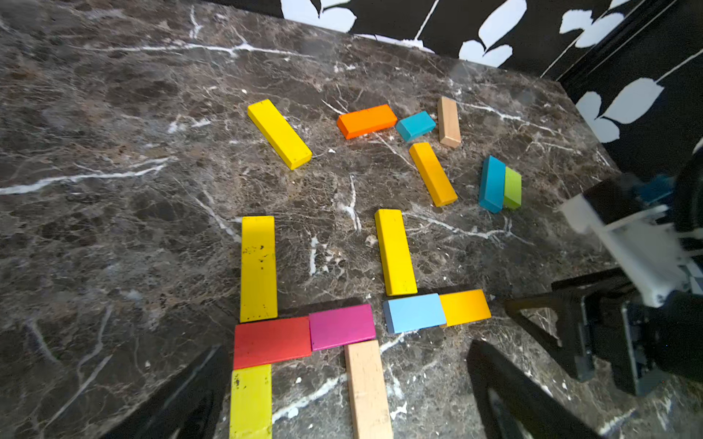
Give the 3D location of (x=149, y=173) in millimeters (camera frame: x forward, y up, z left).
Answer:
(244, 37, 194)

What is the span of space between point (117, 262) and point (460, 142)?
0.46 m

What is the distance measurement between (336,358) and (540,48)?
0.77 metres

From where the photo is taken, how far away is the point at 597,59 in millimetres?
605

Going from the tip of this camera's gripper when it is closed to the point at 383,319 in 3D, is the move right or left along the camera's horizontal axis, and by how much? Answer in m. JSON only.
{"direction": "right", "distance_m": 0.039}

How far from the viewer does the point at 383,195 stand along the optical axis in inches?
12.47

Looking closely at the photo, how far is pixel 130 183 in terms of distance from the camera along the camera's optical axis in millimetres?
235

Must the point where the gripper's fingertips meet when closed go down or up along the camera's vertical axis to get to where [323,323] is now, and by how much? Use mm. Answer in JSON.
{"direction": "down", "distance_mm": 41}

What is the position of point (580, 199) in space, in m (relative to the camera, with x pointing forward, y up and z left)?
(0.215, 0.011, -0.206)

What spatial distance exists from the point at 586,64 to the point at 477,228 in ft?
2.07

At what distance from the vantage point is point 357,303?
0.25m

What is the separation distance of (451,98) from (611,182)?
0.32m

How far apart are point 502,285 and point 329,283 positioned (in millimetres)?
224

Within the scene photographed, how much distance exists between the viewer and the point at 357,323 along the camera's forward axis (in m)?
0.23

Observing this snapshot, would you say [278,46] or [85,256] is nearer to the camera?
[85,256]

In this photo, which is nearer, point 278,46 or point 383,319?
point 383,319

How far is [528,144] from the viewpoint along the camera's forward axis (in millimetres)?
470

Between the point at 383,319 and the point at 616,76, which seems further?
the point at 616,76

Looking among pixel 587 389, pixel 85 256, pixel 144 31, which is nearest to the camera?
pixel 85 256

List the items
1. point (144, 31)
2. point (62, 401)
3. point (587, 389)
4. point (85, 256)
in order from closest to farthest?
point (62, 401), point (85, 256), point (587, 389), point (144, 31)

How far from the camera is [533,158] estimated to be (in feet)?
1.49

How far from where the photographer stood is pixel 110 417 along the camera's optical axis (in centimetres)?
16.8

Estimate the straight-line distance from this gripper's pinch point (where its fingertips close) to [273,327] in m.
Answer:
0.13

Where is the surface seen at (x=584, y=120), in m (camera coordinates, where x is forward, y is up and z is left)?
(0.585, 0.206, -0.572)

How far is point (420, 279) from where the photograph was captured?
280mm

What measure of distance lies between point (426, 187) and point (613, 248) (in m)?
0.19

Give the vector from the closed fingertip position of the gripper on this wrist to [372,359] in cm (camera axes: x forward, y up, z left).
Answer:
(12.1, -7.0, -2.4)
